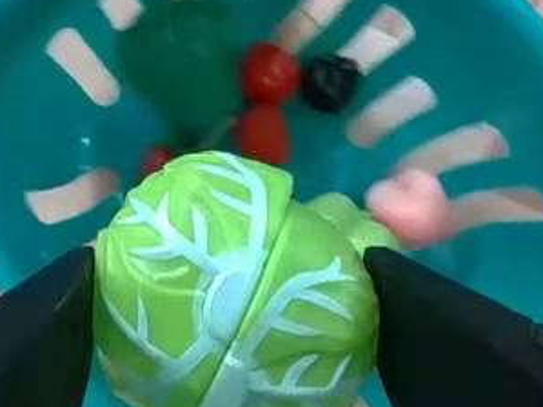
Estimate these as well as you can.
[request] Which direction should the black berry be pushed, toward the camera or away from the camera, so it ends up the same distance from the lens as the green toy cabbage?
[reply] Toward the camera
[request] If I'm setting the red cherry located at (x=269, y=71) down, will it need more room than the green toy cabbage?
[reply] No
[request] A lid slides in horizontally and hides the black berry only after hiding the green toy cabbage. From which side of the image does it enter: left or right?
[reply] Left
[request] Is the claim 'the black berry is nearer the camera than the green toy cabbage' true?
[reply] No
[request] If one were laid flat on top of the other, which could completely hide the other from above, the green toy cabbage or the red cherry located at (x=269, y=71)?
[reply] The green toy cabbage
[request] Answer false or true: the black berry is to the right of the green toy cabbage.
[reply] True
